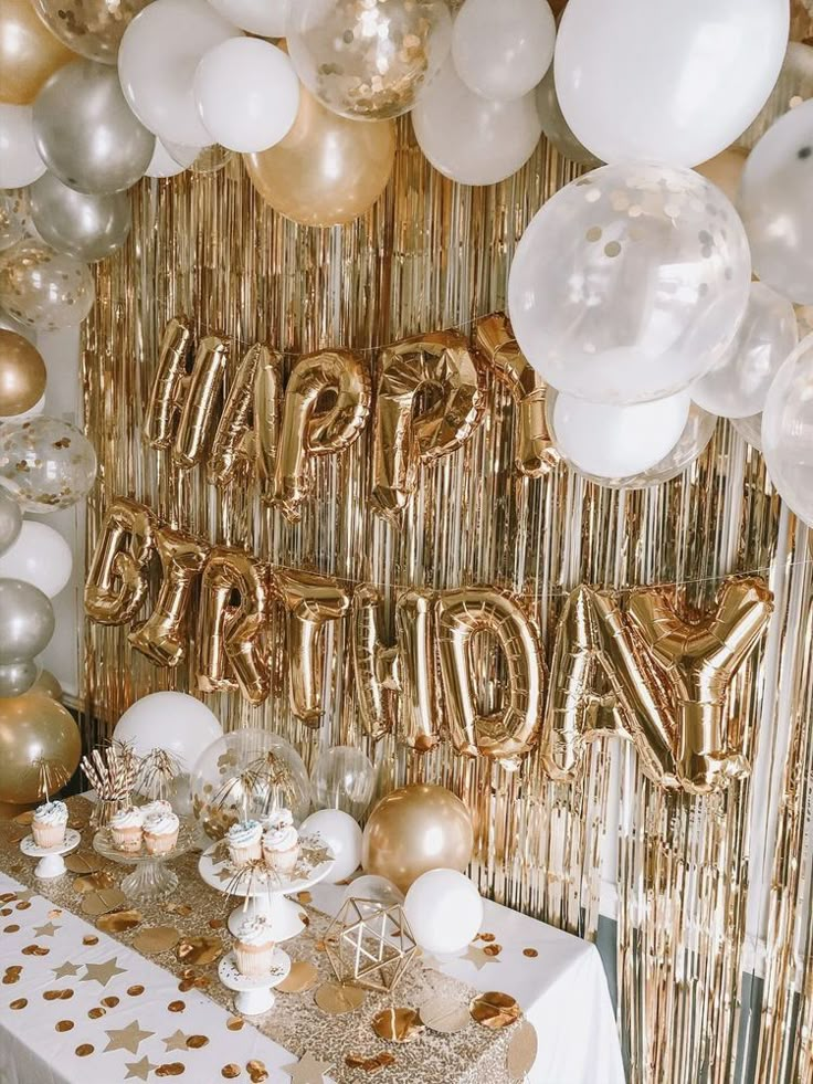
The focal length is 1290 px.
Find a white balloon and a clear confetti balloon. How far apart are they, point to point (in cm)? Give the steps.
White balloon: pixel (630, 282), depth ≈ 151.8 cm
Clear confetti balloon: pixel (344, 780), depth ≈ 247.0 cm
Difference across the image ≈ 85.3 cm
Depth difference = 247.0 - 151.8 = 95.2 cm
Straight-line distance = √(difference across the image² + depth difference²) = √(85.3² + 95.2²) = 127.8 cm
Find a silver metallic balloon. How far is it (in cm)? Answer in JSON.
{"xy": [91, 130], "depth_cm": 216.1}
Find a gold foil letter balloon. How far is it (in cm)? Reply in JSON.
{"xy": [414, 422], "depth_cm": 226.8}
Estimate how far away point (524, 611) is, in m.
2.208
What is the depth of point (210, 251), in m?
2.651
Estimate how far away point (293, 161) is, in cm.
199.7
